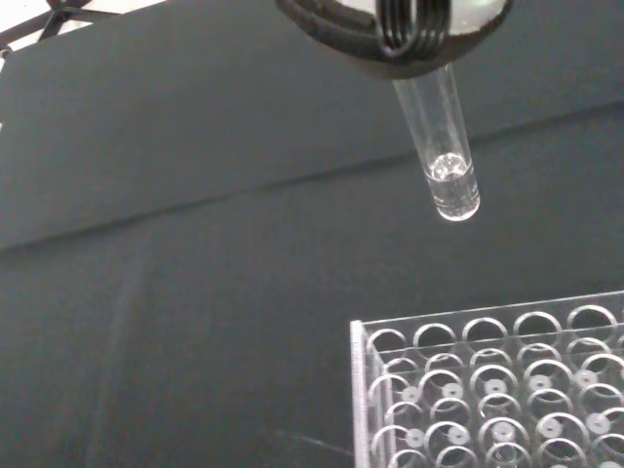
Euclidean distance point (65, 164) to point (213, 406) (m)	0.331
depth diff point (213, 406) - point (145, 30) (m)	-0.308
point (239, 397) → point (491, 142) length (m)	0.259
